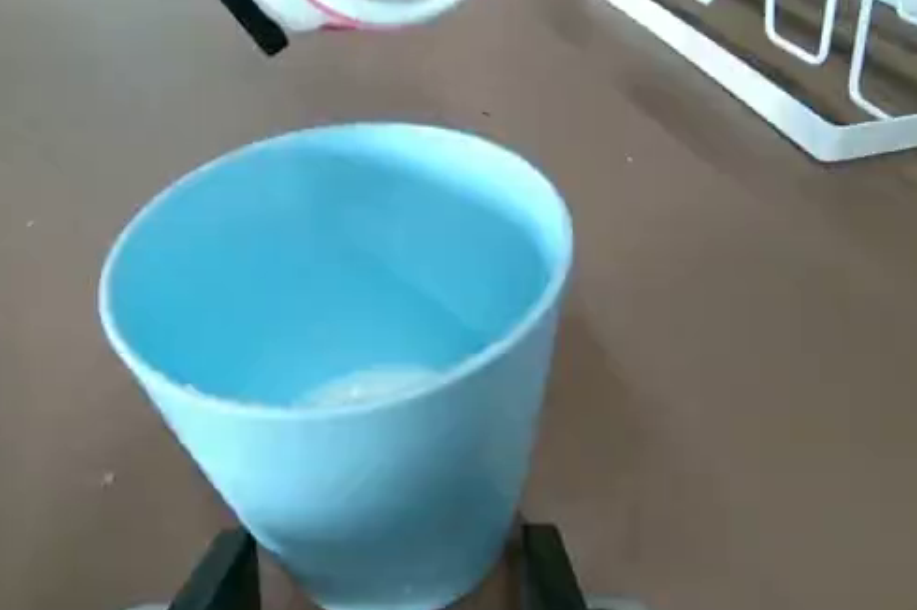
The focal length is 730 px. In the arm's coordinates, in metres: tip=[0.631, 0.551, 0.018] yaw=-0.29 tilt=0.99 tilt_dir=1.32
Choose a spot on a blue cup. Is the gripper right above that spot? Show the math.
Blue cup: pixel (328, 307)
Going straight down, the gripper lands at: (398, 575)
Gap right in the image ≈ -0.011 m
Gap up in the image ≈ 0.038 m
Image right, in the arm's axes = (cos(yaw), sin(yaw)) = (cos(-0.29), sin(-0.29)) = (0.958, -0.286)
Image up, in the arm's axes = (-sin(yaw), cos(yaw)) = (0.286, 0.958)
Move = gap right × image right + gap up × image up = -0.011 × (0.958, -0.286) + 0.038 × (0.286, 0.958) = (0.000, 0.040) m
New position = tip + move = (0.631, 0.551) + (0.000, 0.040) = (0.631, 0.591) m
Distance to move = √(0.000² + 0.040²) = 0.040 m
Lined up (within 0.02 m)? 0.040 ≥ 0.02, so no
